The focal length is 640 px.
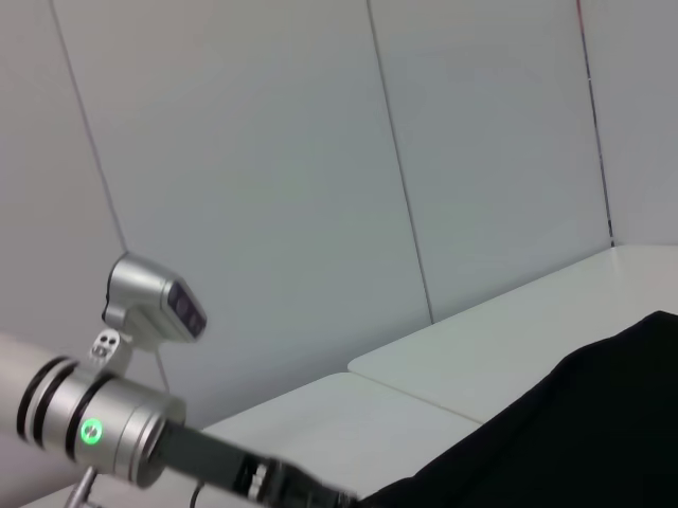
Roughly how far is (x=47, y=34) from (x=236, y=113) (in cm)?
23.0

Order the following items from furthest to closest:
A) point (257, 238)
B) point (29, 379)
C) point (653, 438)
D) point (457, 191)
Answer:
point (457, 191) > point (257, 238) > point (653, 438) > point (29, 379)

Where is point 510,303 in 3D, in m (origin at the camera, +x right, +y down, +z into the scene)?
(0.250, 0.071, 0.975)

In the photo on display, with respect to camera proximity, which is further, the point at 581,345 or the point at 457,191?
the point at 457,191

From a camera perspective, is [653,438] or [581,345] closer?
[653,438]

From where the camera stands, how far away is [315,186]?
891 mm

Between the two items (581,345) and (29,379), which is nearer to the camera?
(29,379)

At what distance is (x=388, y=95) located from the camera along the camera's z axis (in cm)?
92.8

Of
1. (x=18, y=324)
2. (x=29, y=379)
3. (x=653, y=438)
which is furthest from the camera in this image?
(x=18, y=324)

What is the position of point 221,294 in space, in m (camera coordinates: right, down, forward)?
(-0.163, 0.051, 0.848)

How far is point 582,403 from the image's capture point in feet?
2.02

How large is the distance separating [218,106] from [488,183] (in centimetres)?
44.6

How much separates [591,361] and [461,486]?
25.0 cm

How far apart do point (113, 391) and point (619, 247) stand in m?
0.93

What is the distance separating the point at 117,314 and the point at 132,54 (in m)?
0.39

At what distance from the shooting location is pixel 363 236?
0.93 m

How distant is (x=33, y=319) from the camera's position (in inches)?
29.52

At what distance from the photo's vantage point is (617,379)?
2.123 ft

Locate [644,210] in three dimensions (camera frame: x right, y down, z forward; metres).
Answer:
(0.498, -0.077, 1.079)

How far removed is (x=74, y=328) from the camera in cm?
77.1

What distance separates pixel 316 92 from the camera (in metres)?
0.88

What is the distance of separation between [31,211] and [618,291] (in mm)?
765

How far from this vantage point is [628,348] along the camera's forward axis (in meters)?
0.71
